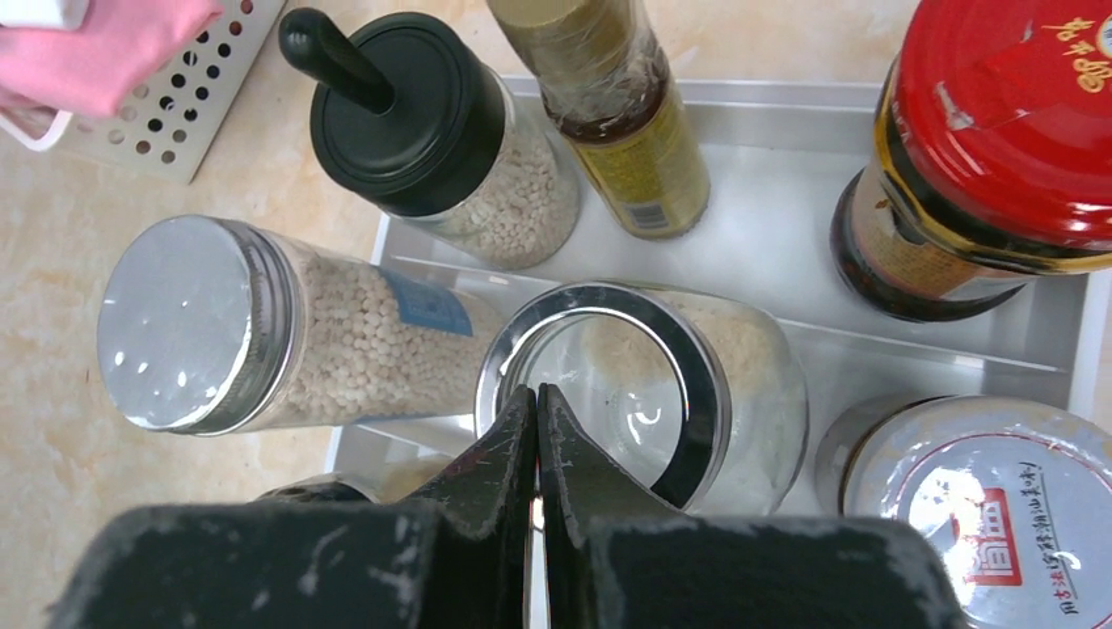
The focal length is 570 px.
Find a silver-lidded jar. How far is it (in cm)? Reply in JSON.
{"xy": [264, 333], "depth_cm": 13.7}
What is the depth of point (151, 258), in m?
0.148
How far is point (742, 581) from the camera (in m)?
0.031
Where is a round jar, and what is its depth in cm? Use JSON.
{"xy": [982, 468], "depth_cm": 12.6}
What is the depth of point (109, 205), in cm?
39.7
